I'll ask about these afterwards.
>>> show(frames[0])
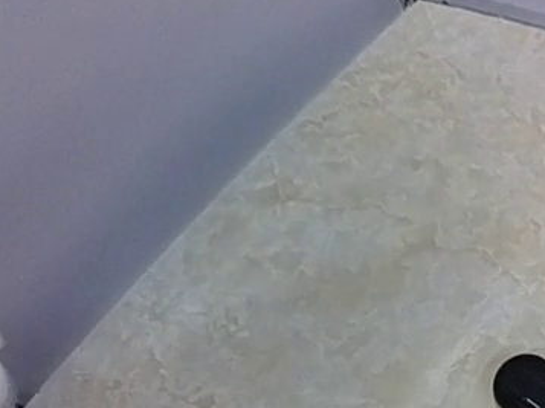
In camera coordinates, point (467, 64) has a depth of 19 inches.
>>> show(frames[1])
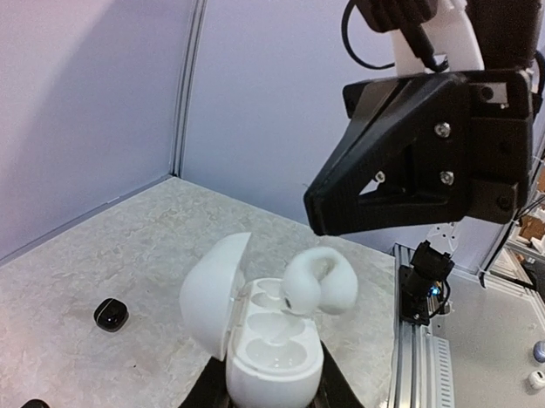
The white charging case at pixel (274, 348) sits 3 inches from the camera.
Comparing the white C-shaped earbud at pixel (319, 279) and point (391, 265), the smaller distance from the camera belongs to the white C-shaped earbud at pixel (319, 279).
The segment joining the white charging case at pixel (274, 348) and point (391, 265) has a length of 28 inches.
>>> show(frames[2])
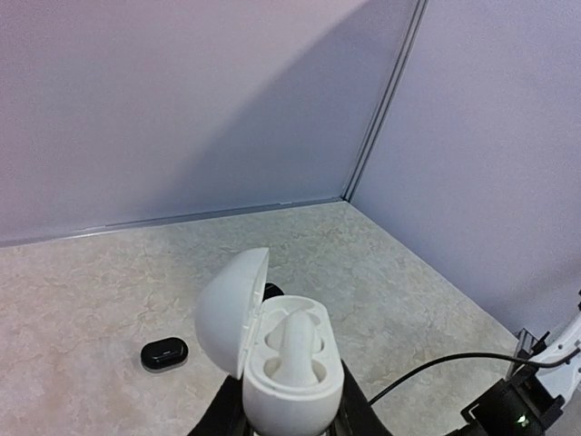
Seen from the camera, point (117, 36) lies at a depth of 16 inches.
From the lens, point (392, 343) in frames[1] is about 19 inches away.
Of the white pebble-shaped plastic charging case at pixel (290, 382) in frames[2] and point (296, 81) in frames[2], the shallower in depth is the white pebble-shaped plastic charging case at pixel (290, 382) in frames[2].
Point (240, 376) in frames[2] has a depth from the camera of 3 inches.
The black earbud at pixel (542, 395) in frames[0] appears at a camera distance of 10 inches.
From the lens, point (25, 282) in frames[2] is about 15 inches away.
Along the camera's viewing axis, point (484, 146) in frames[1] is 4 inches out.
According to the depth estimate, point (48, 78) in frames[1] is 17 inches from the camera.
